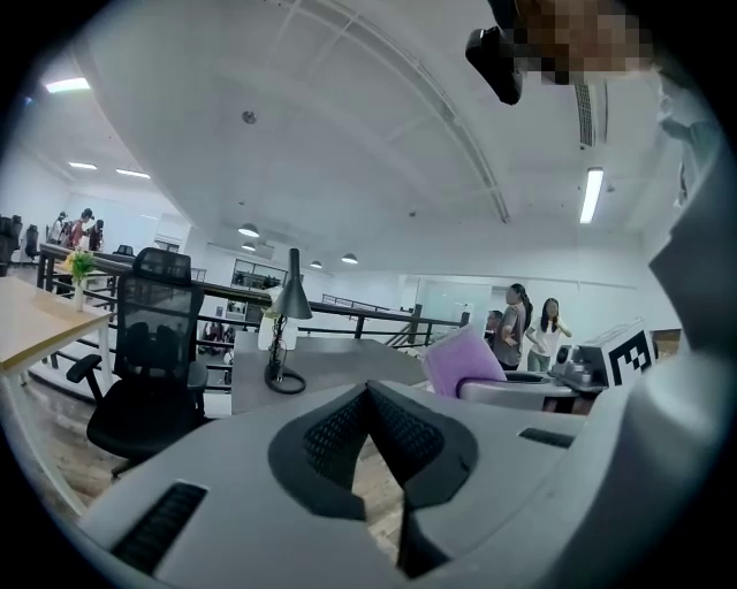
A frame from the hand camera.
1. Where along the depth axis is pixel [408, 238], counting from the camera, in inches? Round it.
Approx. 192 inches.
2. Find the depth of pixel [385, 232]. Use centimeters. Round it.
Approx. 528 centimeters.
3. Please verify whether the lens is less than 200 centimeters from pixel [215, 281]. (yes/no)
No.
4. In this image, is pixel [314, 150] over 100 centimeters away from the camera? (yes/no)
Yes.
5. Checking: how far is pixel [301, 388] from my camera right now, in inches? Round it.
Approx. 22 inches.
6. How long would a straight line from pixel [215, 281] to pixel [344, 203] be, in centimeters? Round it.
Approx. 567 centimeters.
